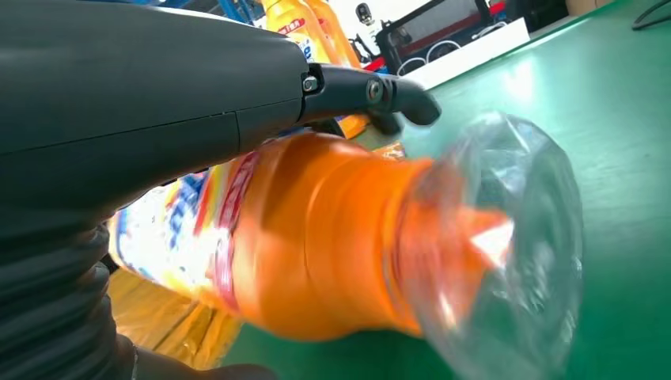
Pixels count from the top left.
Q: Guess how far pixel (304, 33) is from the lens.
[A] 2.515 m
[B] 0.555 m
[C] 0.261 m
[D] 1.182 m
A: [B] 0.555 m
